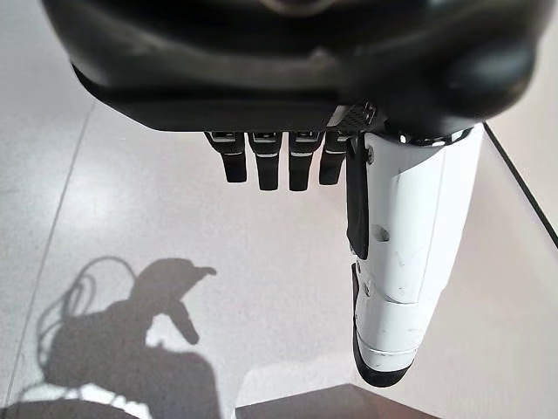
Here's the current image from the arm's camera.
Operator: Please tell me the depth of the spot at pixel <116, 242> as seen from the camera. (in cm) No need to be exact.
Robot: Roughly 54 cm.
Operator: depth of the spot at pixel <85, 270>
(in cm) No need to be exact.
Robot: 50 cm from the camera.
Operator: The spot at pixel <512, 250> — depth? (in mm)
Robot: About 893 mm from the camera.
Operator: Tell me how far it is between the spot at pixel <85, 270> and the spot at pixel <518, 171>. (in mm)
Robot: ~1266 mm
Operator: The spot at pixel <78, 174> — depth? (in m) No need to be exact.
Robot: Maybe 0.56 m.
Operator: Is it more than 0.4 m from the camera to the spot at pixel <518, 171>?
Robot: yes
